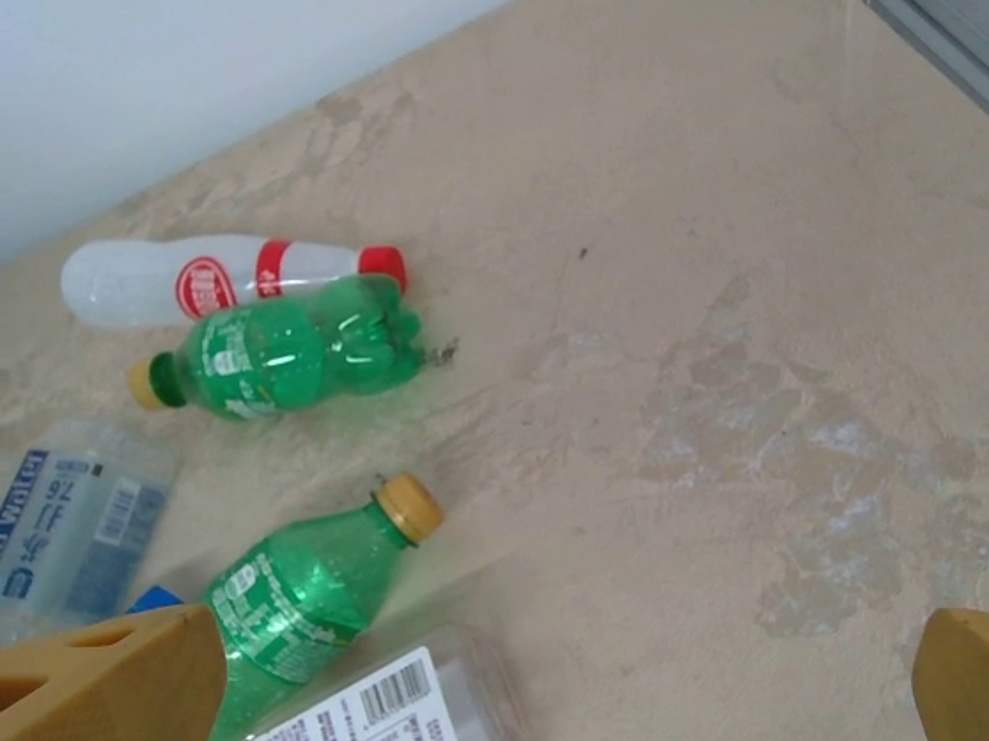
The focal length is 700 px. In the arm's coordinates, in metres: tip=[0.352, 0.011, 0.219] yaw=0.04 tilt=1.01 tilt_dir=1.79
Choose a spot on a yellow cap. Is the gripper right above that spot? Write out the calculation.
Yellow cap: at (403, 499)
Going straight down, the gripper lands at: (716, 732)
Offset right in the image ≈ -0.119 m
Offset up in the image ≈ 0.089 m
Image right, in the arm's axes = (cos(yaw), sin(yaw)) = (cos(0.04), sin(0.04)) = (0.999, 0.040)
Image up, in the arm's axes = (-sin(yaw), cos(yaw)) = (-0.040, 0.999)
Move = offset right × image right + offset up × image up = -0.119 × (0.999, 0.040) + 0.089 × (-0.040, 0.999) = (-0.122, 0.084) m
New position = tip + move = (0.352, 0.011) + (-0.122, 0.084) = (0.230, 0.095) m
Length of the move = √((-0.122)² + 0.084²) = 0.148 m
Lined up (within 0.02 m)? 0.148 ≥ 0.02, so no
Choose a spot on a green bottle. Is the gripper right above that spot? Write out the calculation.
Green bottle: at (257, 358)
Going straight down, the gripper lands at: (716, 732)
Offset right in the image ≈ -0.200 m
Offset up in the image ≈ 0.165 m
Image right, in the arm's axes = (cos(yaw), sin(yaw)) = (cos(0.04), sin(0.04)) = (0.999, 0.040)
Image up, in the arm's axes = (-sin(yaw), cos(yaw)) = (-0.040, 0.999)
Move = offset right × image right + offset up × image up = -0.200 × (0.999, 0.040) + 0.165 × (-0.040, 0.999) = (-0.206, 0.157) m
New position = tip + move = (0.352, 0.011) + (-0.206, 0.157) = (0.146, 0.168) m
Length of the move = √((-0.206)² + 0.157²) = 0.259 m
Lined up (within 0.02 m)? 0.259 ≥ 0.02, so no
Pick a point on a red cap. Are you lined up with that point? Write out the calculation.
Red cap: at (380, 259)
Going straight down, the gripper lands at: (716, 732)
Offset right in the image ≈ -0.157 m
Offset up in the image ≈ 0.237 m
Image right, in the arm's axes = (cos(yaw), sin(yaw)) = (cos(0.04), sin(0.04)) = (0.999, 0.040)
Image up, in the arm's axes = (-sin(yaw), cos(yaw)) = (-0.040, 0.999)
Move = offset right × image right + offset up × image up = -0.157 × (0.999, 0.040) + 0.237 × (-0.040, 0.999) = (-0.166, 0.230) m
New position = tip + move = (0.352, 0.011) + (-0.166, 0.230) = (0.186, 0.241) m
Length of the move = √((-0.166)² + 0.230²) = 0.284 m
Lined up (within 0.02 m)? 0.284 ≥ 0.02, so no
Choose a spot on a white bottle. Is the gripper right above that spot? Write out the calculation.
White bottle: at (119, 282)
Going straight down, the gripper lands at: (716, 732)
Offset right in the image ≈ -0.317 m
Offset up in the image ≈ 0.239 m
Image right, in the arm's axes = (cos(yaw), sin(yaw)) = (cos(0.04), sin(0.04)) = (0.999, 0.040)
Image up, in the arm's axes = (-sin(yaw), cos(yaw)) = (-0.040, 0.999)
Move = offset right × image right + offset up × image up = -0.317 × (0.999, 0.040) + 0.239 × (-0.040, 0.999) = (-0.326, 0.226) m
New position = tip + move = (0.352, 0.011) + (-0.326, 0.226) = (0.026, 0.237) m
Length of the move = √((-0.326)² + 0.226²) = 0.397 m
Lined up (within 0.02 m)? 0.397 ≥ 0.02, so no
